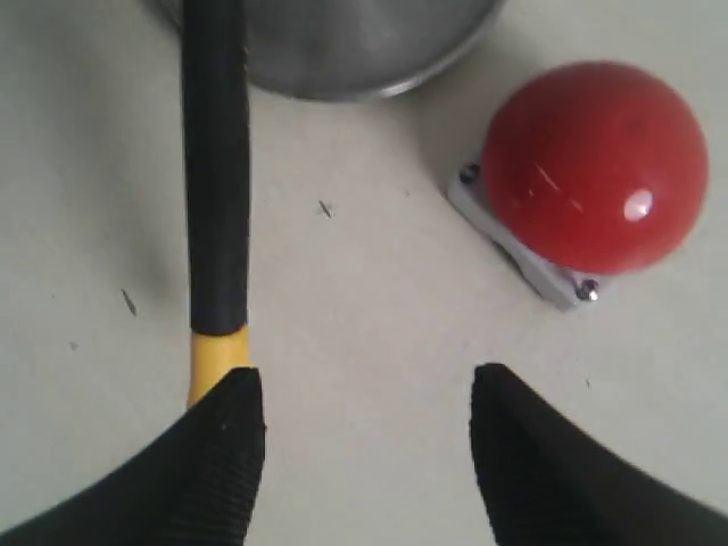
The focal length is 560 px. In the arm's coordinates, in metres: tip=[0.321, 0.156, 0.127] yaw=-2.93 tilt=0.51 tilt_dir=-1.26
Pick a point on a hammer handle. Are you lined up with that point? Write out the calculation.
Hammer handle: pixel (216, 170)
Going straight down, the gripper lands at: (374, 370)
Error right in the image ≈ -0.051 m
Error up in the image ≈ 0.067 m
Image right, in the arm's axes = (cos(yaw), sin(yaw)) = (cos(-2.93), sin(-2.93)) = (-0.978, -0.210)
Image up, in the arm's axes = (-sin(yaw), cos(yaw)) = (0.210, -0.978)
Move = error right × image right + error up × image up = -0.051 × (-0.978, -0.210) + 0.067 × (0.210, -0.978) = (0.064, -0.055) m
New position = tip + move = (0.321, 0.156) + (0.064, -0.055) = (0.385, 0.101) m
Distance to move = √(0.064² + (-0.055)²) = 0.084 m
Lined up (within 0.02 m)? 0.084 ≥ 0.02, so no
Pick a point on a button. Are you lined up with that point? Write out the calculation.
Button: pixel (595, 168)
Going straight down, the gripper lands at: (374, 370)
Error right in the image ≈ 0.082 m
Error up in the image ≈ 0.078 m
Image right, in the arm's axes = (cos(yaw), sin(yaw)) = (cos(-2.93), sin(-2.93)) = (-0.978, -0.210)
Image up, in the arm's axes = (-sin(yaw), cos(yaw)) = (0.210, -0.978)
Move = error right × image right + error up × image up = 0.082 × (-0.978, -0.210) + 0.078 × (0.210, -0.978) = (-0.064, -0.094) m
New position = tip + move = (0.321, 0.156) + (-0.064, -0.094) = (0.257, 0.062) m
Distance to move = √((-0.064)² + (-0.094)²) = 0.114 m
Lined up (within 0.02 m)? 0.114 ≥ 0.02, so no
